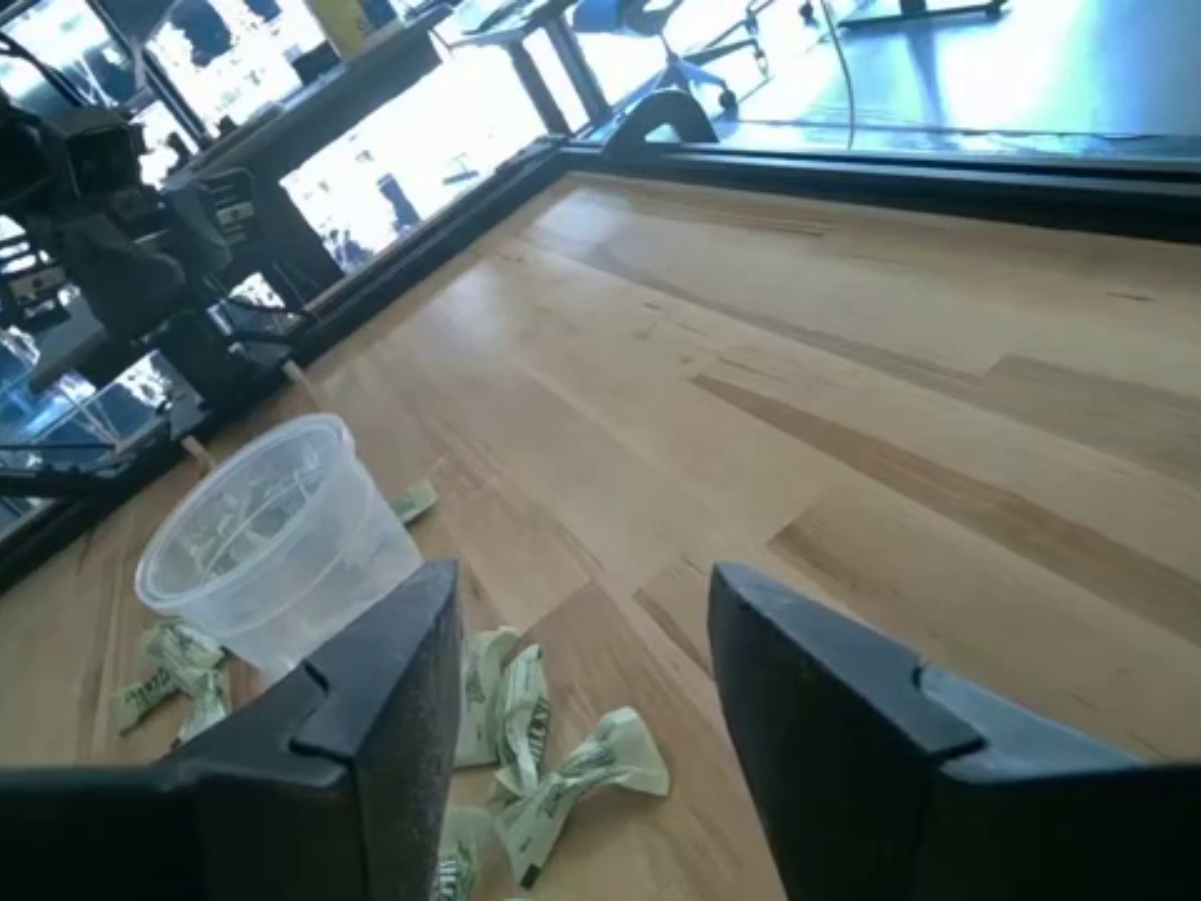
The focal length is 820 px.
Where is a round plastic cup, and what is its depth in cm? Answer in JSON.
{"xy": [281, 549], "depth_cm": 28.6}
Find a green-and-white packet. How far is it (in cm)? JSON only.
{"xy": [614, 759], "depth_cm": 24.0}
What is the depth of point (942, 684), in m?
0.070
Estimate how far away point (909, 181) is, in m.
0.392
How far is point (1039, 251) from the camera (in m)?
0.324
